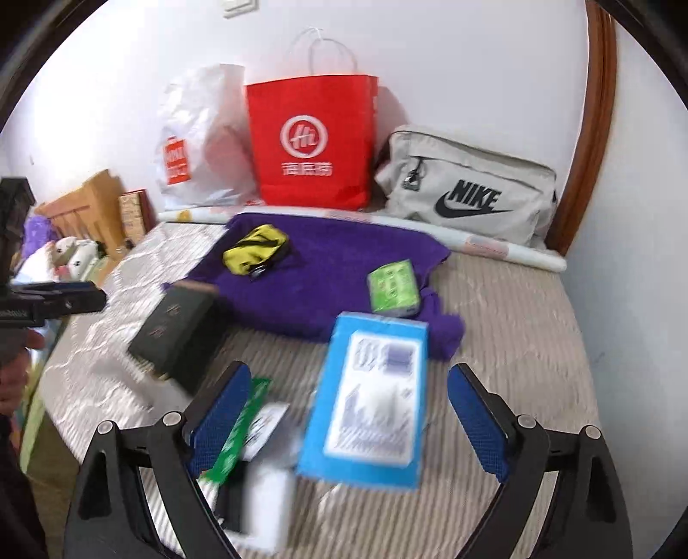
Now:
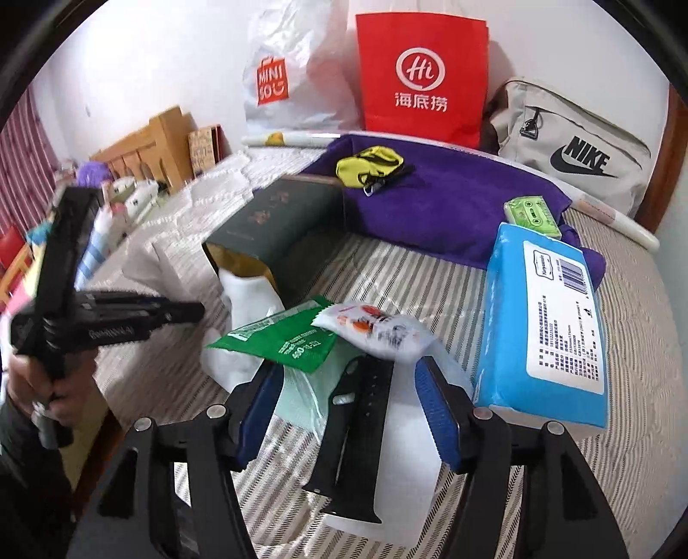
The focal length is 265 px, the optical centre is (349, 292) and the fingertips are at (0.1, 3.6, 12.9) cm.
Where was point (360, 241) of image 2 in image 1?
[242, 330]
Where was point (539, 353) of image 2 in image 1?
[337, 439]
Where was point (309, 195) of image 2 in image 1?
[193, 305]
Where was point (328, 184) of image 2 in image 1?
[206, 293]
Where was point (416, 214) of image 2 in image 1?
[288, 300]
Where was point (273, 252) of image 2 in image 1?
[170, 362]
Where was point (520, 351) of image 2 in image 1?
[320, 439]
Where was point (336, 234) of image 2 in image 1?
[222, 328]
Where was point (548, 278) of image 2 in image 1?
[365, 369]
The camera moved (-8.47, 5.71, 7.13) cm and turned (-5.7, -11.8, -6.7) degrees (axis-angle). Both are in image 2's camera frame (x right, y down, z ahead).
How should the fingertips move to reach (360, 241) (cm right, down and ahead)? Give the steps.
Same point in image 1: (242, 330)
Lens distortion: too large to triangulate
Estimated depth ≈ 26.9 cm
Right of the camera = (x − centre x) × depth ÷ focal length = (360 − 349) × 26.9 ÷ 265 = 1.1 cm
Down from the camera = (y − centre y) × depth ÷ focal length = (241 − 292) × 26.9 ÷ 265 = -5.2 cm
From the fingertips = (right, down, depth) − fingertips = (1.1, -5.2, 26.9) − (0.1, 3.6, 12.9) = (1.0, -8.8, 14.0) cm
Would the fingertips close on that exact spot? no
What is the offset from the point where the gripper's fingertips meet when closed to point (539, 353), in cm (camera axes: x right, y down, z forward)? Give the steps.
Same point in image 1: (337, 439)
Lens distortion: too large to triangulate
Estimated depth ≈ 11.4 cm
Right of the camera ≈ 10.3 cm
Down from the camera ≈ 3.3 cm
From the fingertips = (right, down, depth) − fingertips = (10.3, 3.3, 11.4) − (0.1, 3.6, 12.9) = (10.2, -0.3, -1.5) cm
Would the fingertips close on that exact spot? no
